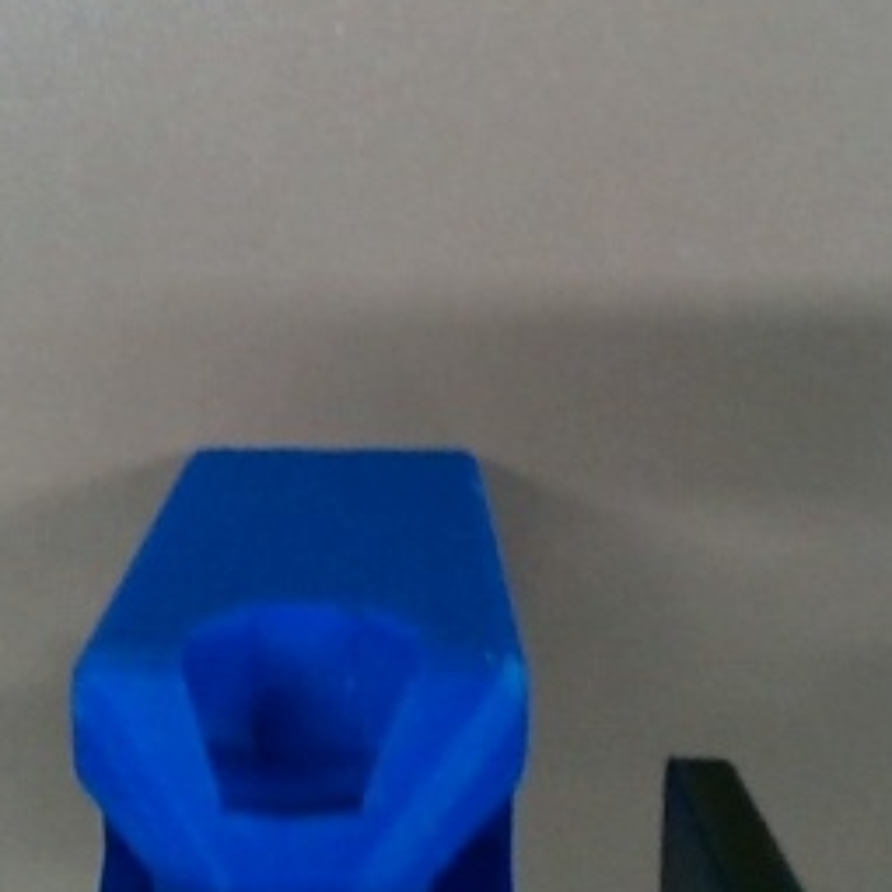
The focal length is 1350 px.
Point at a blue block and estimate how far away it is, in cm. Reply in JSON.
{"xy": [299, 708], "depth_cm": 14.2}
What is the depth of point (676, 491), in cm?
21.5
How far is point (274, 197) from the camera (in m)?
0.209
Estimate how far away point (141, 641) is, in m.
0.141
